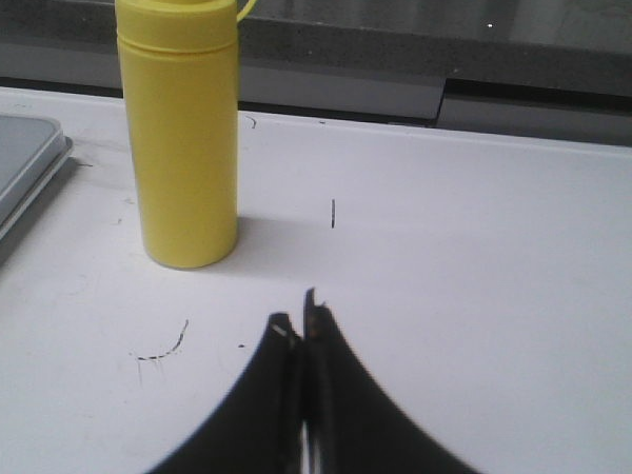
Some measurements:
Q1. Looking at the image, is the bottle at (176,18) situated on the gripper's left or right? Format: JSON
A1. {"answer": "left"}

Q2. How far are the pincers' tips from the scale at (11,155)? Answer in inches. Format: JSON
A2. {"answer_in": 12.8}

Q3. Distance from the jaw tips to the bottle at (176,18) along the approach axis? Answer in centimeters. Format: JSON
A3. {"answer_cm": 16.0}

